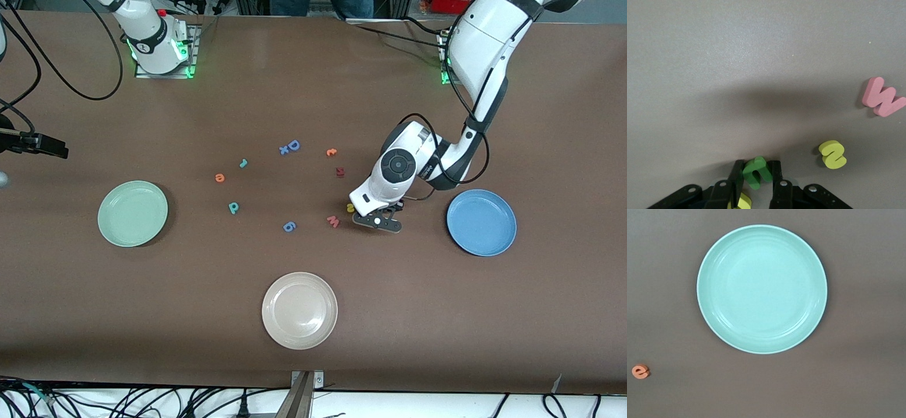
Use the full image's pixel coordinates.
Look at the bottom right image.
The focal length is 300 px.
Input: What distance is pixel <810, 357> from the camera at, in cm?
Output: Roughly 51.4 cm.
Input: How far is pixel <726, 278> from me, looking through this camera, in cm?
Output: Roughly 48.3 cm.
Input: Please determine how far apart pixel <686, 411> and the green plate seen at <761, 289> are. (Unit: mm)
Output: Roughly 270 mm.
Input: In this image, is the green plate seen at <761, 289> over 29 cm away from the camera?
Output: Yes.
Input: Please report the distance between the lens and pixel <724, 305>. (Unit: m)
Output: Roughly 0.494 m.
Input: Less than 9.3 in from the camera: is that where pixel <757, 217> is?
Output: No.
